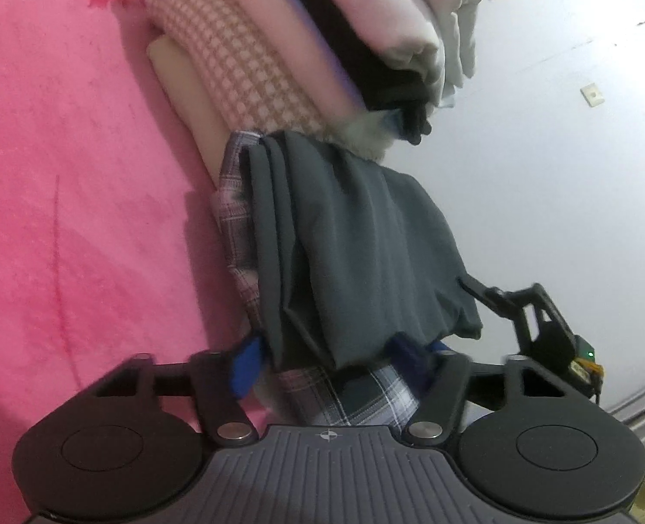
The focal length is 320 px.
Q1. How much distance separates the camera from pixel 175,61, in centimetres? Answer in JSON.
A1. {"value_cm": 23.3}

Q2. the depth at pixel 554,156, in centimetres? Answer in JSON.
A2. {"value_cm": 86.7}

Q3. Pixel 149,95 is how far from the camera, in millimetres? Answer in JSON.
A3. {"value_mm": 223}

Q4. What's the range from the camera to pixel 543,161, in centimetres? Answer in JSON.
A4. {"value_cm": 88.7}

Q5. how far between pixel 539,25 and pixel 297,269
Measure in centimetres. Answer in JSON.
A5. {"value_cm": 141.6}

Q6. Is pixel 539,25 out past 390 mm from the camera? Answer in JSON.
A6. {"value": true}

